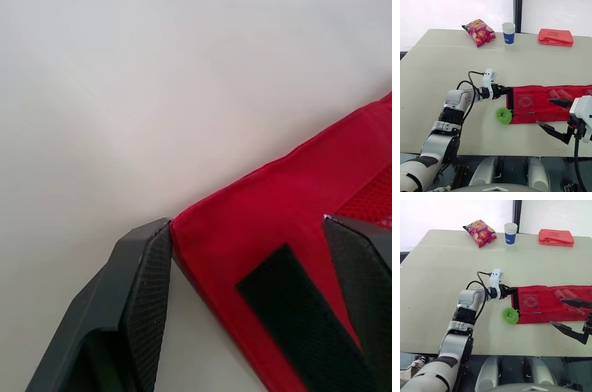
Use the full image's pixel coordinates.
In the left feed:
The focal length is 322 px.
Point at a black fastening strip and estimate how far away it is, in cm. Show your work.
Pixel: (300, 327)
Edge pixels: (282, 351), (335, 314)
Size in the image = √((335 - 282)² + (351 - 314)²) = 65 px
Actual size ≈ 2.0 cm
Distance from the camera = focal length × actual size / size in the image = 322 × 2.0 / 65 = 9.9 cm
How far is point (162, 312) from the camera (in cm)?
8.2
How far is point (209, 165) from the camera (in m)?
0.118
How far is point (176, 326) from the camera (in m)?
0.090
